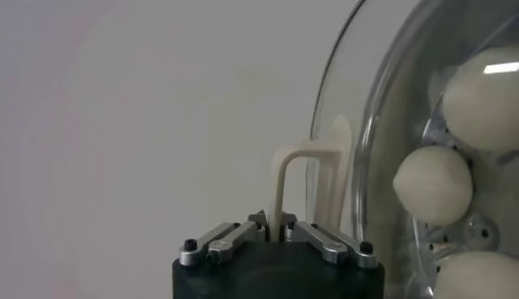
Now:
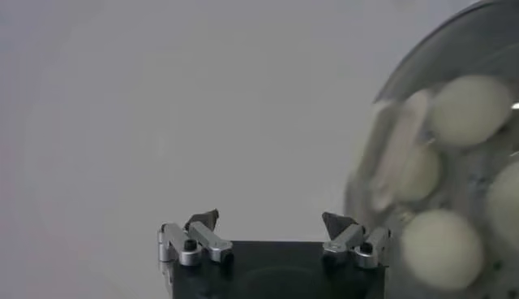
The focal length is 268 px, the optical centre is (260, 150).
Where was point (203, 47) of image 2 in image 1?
[150, 95]
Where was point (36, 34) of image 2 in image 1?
out of view
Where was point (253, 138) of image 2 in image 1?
[231, 180]
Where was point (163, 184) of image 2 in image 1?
[147, 251]
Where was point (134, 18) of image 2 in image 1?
[68, 83]
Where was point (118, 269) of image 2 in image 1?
out of view
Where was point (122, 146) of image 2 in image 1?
[93, 222]
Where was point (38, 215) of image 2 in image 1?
out of view
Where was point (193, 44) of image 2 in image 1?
[138, 95]
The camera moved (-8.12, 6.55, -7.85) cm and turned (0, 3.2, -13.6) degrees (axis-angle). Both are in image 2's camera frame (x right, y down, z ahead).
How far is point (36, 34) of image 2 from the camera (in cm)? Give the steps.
Same point in image 1: out of view, so can't triangulate
Depth by eye: about 54.2 cm
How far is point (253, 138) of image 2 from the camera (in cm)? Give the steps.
Same point in image 1: (231, 180)
Lens distortion: small
Without the rotation = (231, 180) rotated by (0, -3.2, 13.6) degrees = (210, 171)
Shift in x = 210 - 253 = -43 px
Pixels from centre = 210 - 260 = -50 px
Depth = (focal length * move right - pixels from centre * move ahead) / shift = (268 * (-8.12) - (-50) * (-7.85)) / (-43) = (-2176.16 - 392.5) / (-43) = -2568.66 / (-43) = 59.7 cm
